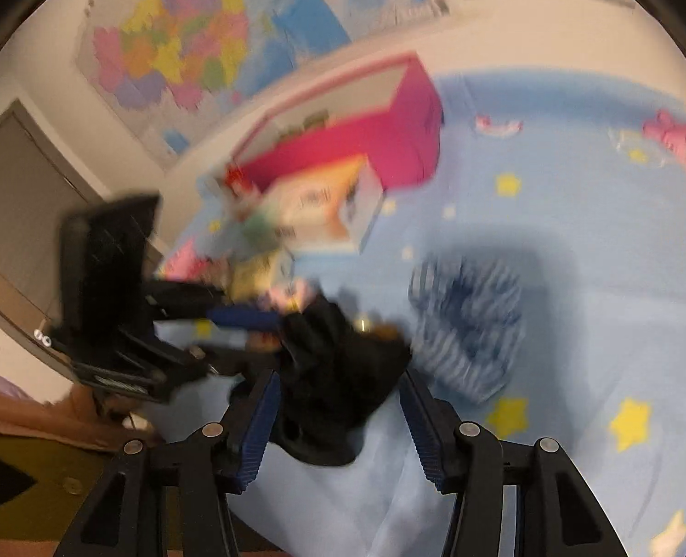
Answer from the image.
Question: Checking: how far is the black scrunchie located at <338, 375> from my camera right now (metres)?
Answer: 0.152 m

Question: I'd like the distance from the camera to the surface at <491, 194>. Use metres.
Answer: 0.214 m

Question: depth of the surface at <545, 119> relative to the surface at <343, 325>, how much more
Use metres.
Answer: 0.065 m

Question: Tell me how far into the scene the surface at <148, 416> sits, measured from the camera. Use metres.
Answer: 0.271 m

Question: Looking at this photo, what's the depth of the surface at <142, 344> (metres)?
Answer: 0.132 m

Question: What's the range from the camera to the surface at <465, 439> (metres)?
Answer: 0.066 m

Question: Camera-to-surface at <300, 352> range (metres)?
Answer: 0.166 m

Question: I'm wondering how far the black scrunchie located at <338, 375> is from the surface at <545, 119>. Use metres.
Answer: 0.375 m

